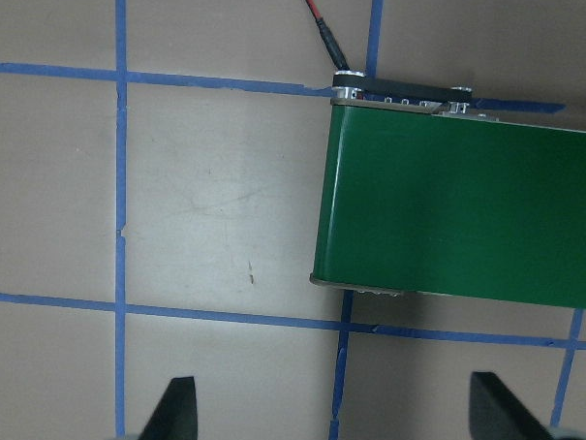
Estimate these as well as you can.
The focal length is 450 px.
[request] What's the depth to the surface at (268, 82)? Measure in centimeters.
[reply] 43.2 centimeters
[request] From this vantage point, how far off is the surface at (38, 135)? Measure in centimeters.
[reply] 44.8 centimeters
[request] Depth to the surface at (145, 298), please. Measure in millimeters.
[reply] 478 millimeters
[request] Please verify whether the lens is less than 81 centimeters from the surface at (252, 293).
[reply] Yep
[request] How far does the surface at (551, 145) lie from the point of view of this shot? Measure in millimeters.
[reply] 365 millimeters
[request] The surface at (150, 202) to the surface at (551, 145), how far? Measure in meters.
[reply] 0.370 meters
